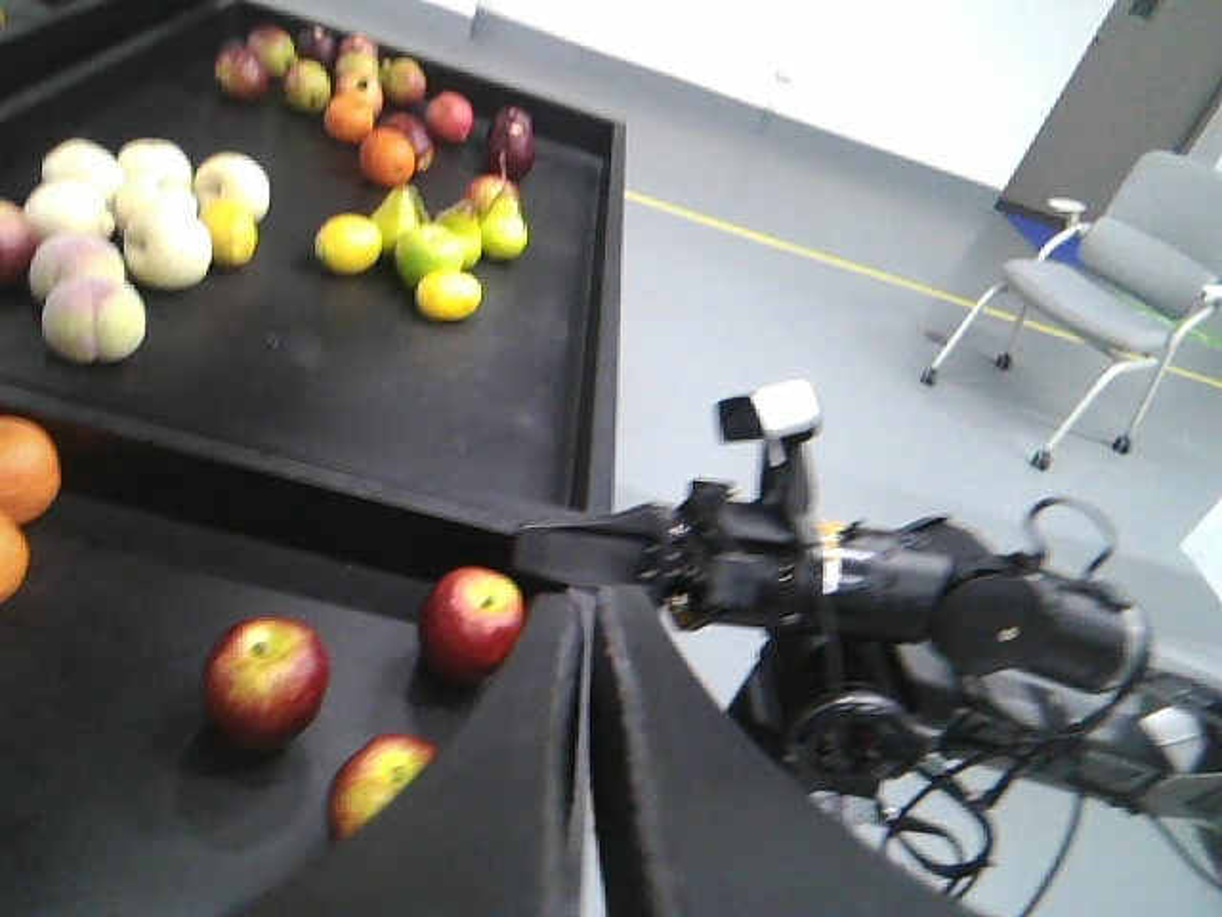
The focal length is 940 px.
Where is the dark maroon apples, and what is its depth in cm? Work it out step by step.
Location: (268, 679)
Edges: (267, 618), (267, 751)
Apparent span = 751 - 618 = 133 px
Actual span ≈ 8.0 cm
Depth = focal length * actual span / apparent span = 940 * 8.0 / 133 = 56.5 cm
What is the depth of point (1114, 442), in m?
3.139
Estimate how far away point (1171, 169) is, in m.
2.975
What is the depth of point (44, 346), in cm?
82.5
